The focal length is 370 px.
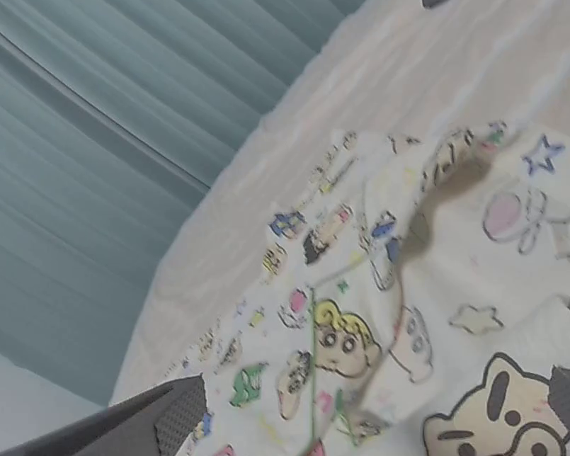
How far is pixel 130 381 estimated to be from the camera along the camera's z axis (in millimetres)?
805

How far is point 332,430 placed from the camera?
184 millimetres

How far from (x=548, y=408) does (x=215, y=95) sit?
5.226 feet

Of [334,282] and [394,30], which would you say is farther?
[394,30]

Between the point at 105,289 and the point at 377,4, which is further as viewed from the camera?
the point at 105,289

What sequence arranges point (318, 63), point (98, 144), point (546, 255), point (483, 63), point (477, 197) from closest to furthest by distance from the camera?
point (546, 255)
point (477, 197)
point (483, 63)
point (318, 63)
point (98, 144)

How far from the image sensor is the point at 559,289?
11.6 cm

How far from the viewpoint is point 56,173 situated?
1.60 meters

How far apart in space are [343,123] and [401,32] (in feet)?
0.62

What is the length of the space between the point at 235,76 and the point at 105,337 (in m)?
1.55

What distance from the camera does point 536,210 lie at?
144 mm

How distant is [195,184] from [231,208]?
2.928 ft

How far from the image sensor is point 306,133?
620 millimetres

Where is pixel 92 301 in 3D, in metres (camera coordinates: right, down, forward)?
(-1.028, 0.390, 1.889)

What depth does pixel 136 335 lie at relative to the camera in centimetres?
105.8

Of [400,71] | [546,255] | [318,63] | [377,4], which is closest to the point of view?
[546,255]

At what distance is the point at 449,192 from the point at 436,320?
7.7 cm

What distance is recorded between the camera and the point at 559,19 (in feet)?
0.65

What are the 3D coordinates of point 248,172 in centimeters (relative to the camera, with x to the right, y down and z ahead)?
(-8.8, -13.1, 88.3)

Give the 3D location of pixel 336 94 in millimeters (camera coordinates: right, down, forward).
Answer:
(82, -224, 588)

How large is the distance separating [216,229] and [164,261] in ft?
2.23

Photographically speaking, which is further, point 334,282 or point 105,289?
point 105,289

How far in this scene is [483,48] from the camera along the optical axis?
268mm
